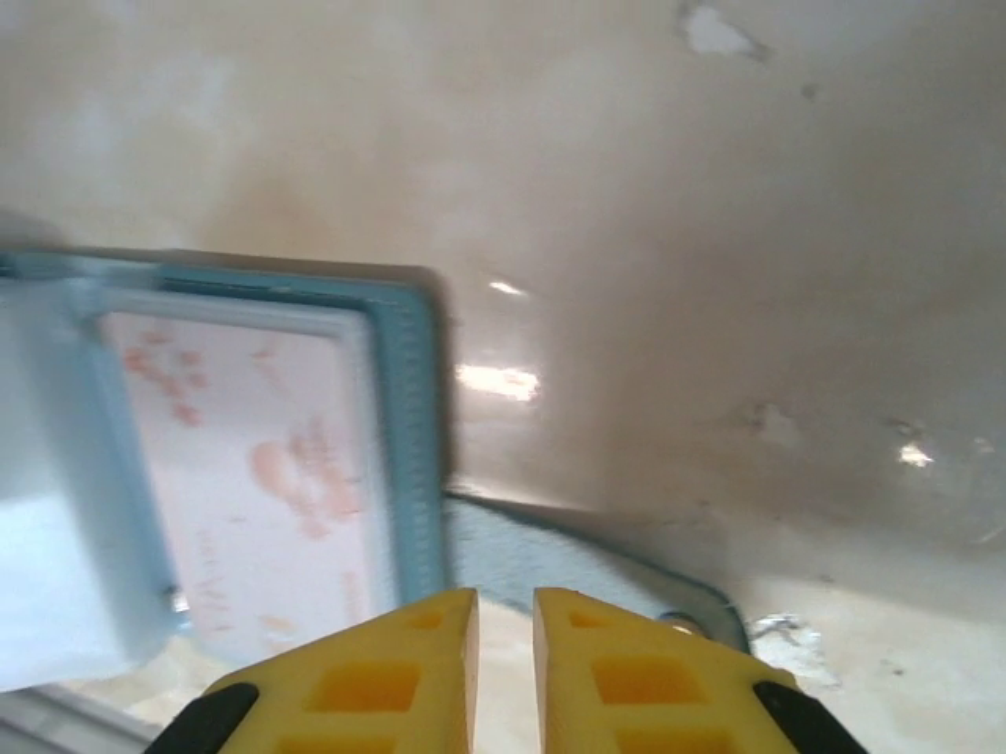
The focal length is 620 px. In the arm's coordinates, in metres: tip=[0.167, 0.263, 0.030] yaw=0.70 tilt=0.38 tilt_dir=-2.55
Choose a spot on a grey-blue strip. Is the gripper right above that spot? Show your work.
Grey-blue strip: pixel (552, 574)
Going straight down, the gripper lands at: (551, 530)
Offset right in the image ≈ 0.000 m
Offset up in the image ≈ -0.009 m
Image right, in the arm's axes = (cos(yaw), sin(yaw)) = (cos(0.70), sin(0.70)) = (0.765, 0.644)
Image up, in the arm's axes = (-sin(yaw), cos(yaw)) = (-0.644, 0.765)
Move = offset right × image right + offset up × image up = 0.000 × (0.765, 0.644) + (-0.009) × (-0.644, 0.765) = (0.006, -0.007) m
Target = tip + move = (0.167, 0.263) + (0.006, -0.007) = (0.173, 0.256) m
Distance to move = √(0.006² + (-0.007)²) = 0.009 m
Lined up (within 0.02 m)? 0.009 < 0.02, so yes
